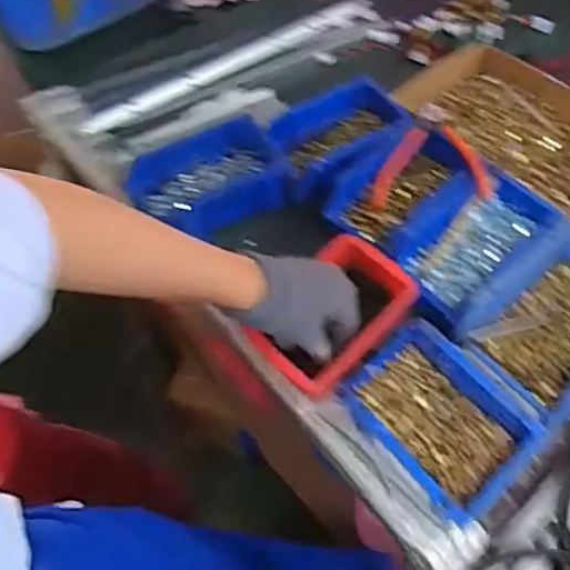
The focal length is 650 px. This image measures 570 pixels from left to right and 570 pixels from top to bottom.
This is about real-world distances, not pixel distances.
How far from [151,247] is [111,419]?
0.908 metres

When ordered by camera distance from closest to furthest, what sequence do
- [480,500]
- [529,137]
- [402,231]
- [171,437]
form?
[480,500] → [402,231] → [529,137] → [171,437]

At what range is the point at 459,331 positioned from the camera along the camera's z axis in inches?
23.06

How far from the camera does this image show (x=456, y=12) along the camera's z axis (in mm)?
900

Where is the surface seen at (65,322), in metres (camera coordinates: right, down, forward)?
(-0.408, 0.061, 1.358)

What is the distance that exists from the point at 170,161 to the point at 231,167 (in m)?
0.070

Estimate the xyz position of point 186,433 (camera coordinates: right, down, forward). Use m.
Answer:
(-0.173, 0.269, 1.321)

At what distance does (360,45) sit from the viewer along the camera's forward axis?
2.928ft

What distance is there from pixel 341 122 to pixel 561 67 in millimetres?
321

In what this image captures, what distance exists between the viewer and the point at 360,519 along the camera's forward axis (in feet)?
2.462

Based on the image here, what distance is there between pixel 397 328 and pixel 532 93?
0.378m

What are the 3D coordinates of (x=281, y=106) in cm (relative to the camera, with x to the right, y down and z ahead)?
(-0.3, -22.8, 80.8)

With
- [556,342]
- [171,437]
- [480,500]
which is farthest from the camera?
[171,437]

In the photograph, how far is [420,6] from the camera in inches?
36.20

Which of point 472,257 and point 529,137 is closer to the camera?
point 472,257

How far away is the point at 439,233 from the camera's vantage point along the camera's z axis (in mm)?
658

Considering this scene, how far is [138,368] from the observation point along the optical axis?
1.364m

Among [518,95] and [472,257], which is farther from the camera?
[518,95]

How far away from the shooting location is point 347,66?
0.881 m

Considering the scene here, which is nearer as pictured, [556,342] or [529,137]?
[556,342]

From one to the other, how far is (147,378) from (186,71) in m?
0.677

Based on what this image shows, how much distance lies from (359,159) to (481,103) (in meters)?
0.204

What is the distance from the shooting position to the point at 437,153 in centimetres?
70.5
